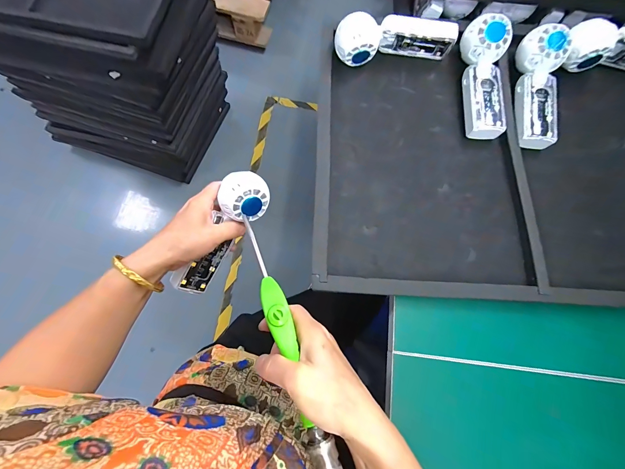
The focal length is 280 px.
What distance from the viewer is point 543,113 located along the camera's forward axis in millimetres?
405

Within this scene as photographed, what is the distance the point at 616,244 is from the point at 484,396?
28.3cm

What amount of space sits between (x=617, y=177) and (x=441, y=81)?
280mm

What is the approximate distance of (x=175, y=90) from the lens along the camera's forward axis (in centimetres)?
88.7

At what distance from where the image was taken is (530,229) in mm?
365

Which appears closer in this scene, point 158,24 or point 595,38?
point 595,38

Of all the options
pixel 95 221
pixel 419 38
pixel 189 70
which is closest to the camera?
pixel 419 38

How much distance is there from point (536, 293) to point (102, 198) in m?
2.31

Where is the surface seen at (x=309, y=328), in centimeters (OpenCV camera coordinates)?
(-0.2, 8.4, 25.2)

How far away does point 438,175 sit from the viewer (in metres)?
0.40

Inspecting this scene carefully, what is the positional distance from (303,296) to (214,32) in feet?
3.29

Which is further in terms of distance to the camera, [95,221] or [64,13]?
[95,221]

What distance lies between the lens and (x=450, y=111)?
433 millimetres

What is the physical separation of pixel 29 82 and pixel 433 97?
120.9cm

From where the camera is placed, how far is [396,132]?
41.6cm

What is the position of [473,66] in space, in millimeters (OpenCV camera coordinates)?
(237, -247, 417)

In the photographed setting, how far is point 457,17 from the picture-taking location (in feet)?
1.55

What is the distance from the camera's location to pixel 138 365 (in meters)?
1.06

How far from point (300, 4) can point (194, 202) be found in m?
1.85

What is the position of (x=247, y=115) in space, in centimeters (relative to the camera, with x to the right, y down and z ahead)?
(-30.2, -55.5, 132.1)

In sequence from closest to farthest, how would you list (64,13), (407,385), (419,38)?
(419,38)
(407,385)
(64,13)

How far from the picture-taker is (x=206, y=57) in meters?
1.03

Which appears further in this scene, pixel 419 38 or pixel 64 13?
pixel 64 13
